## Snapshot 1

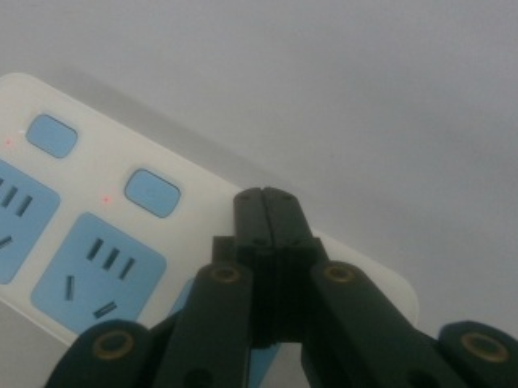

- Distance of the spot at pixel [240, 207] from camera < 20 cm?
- yes
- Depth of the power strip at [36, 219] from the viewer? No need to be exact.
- 11 cm
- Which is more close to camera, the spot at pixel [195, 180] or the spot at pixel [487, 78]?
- the spot at pixel [195, 180]
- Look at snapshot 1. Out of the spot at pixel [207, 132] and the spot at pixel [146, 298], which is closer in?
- the spot at pixel [146, 298]
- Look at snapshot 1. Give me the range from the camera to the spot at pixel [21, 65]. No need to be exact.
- 15 cm
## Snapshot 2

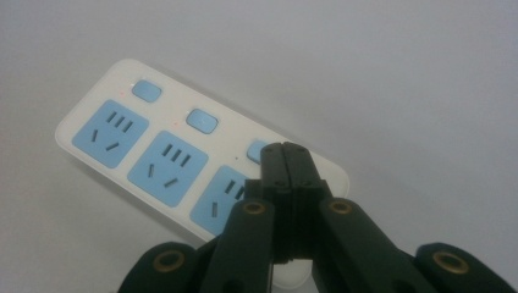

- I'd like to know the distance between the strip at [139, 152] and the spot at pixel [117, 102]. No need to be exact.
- 4 cm
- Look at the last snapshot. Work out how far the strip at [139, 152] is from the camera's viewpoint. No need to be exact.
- 15 cm
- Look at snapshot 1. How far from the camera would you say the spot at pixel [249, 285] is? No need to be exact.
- 7 cm
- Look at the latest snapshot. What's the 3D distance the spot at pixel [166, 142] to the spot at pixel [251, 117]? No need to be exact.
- 6 cm
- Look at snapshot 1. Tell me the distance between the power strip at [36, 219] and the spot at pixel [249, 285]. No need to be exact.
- 8 cm
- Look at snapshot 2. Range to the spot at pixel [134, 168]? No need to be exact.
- 15 cm
